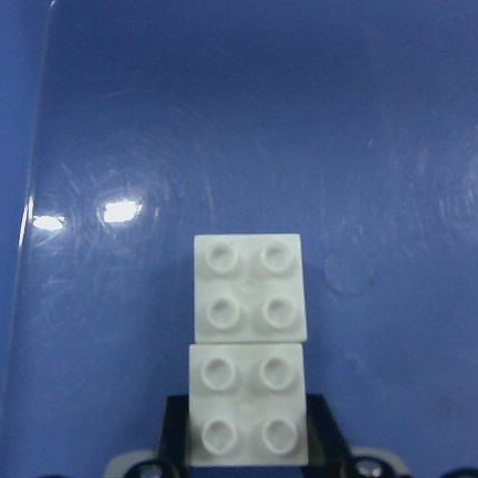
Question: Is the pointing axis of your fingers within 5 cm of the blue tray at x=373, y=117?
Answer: No

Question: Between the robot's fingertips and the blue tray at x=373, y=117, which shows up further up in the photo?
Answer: The blue tray at x=373, y=117

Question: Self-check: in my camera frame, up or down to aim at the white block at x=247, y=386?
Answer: up

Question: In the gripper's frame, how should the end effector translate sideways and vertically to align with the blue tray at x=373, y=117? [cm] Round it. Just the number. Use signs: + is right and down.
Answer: 5, -10

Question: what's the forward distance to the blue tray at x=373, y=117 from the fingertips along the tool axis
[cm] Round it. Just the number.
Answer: 4

